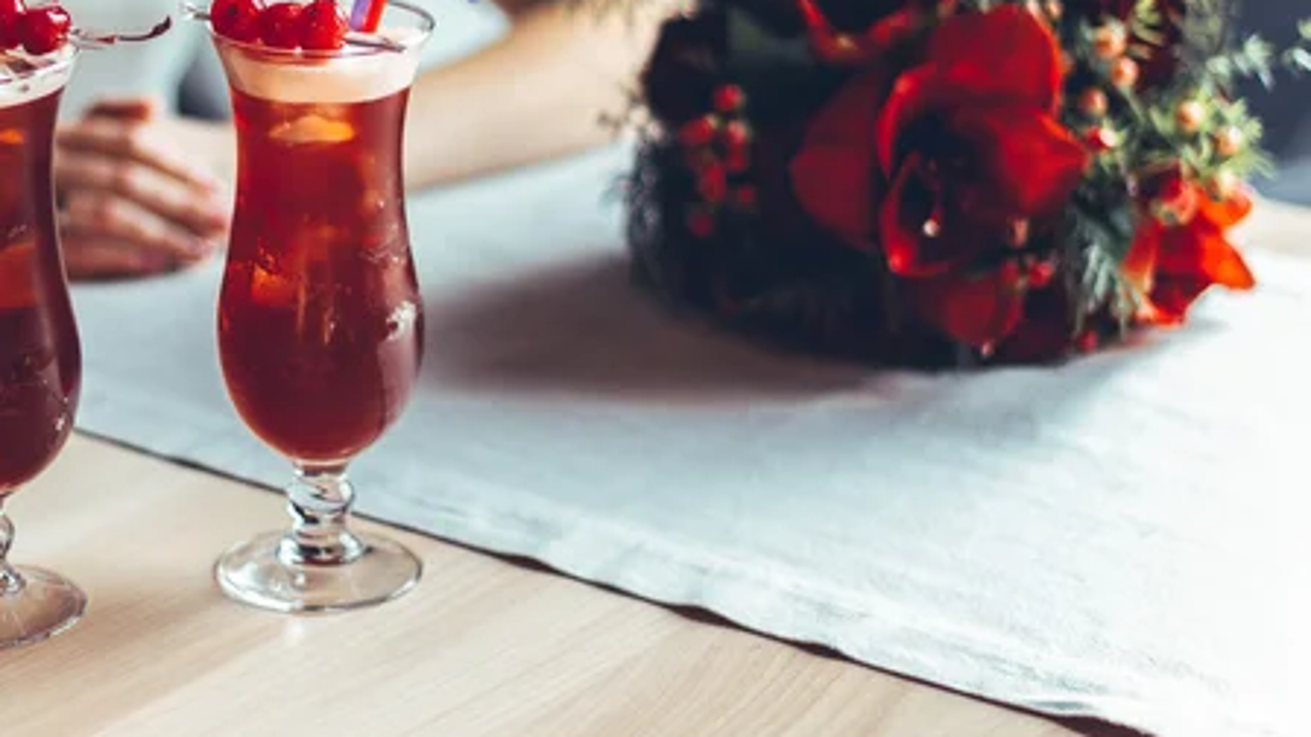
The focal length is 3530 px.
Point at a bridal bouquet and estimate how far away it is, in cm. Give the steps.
Location: (946, 112)
Edges: (636, 106), (1309, 65)
Span in the image = sqrt((1309 - 636)^2 + (106 - 65)^2) = 674 px
Real span ≈ 28.4 cm
Depth = focal length * real span / span in the image = 3530 * 28.4 / 674 = 148.7 cm
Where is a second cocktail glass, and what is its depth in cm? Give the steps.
Location: (320, 302)
Edges: (314, 606), (326, 57)
Span in the image = sqrt((326 - 314)^2 + (606 - 57)^2) = 549 px
Real span ≈ 19.6 cm
Depth = focal length * real span / span in the image = 3530 * 19.6 / 549 = 126.0 cm
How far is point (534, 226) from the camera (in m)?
1.689
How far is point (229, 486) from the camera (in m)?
1.360
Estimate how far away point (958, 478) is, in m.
1.372
